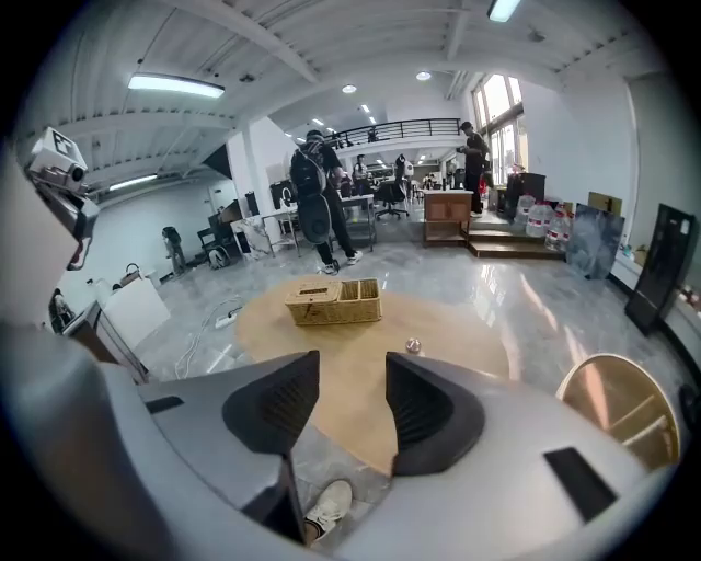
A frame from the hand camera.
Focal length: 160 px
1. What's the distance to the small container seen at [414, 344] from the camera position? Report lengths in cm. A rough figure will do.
approx. 31 cm
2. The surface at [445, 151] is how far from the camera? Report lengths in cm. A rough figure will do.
approx. 603 cm
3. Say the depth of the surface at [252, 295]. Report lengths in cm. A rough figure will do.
approx. 176 cm
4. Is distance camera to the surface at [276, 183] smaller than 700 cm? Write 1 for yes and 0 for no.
1
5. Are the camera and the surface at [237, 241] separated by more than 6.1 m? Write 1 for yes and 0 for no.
0
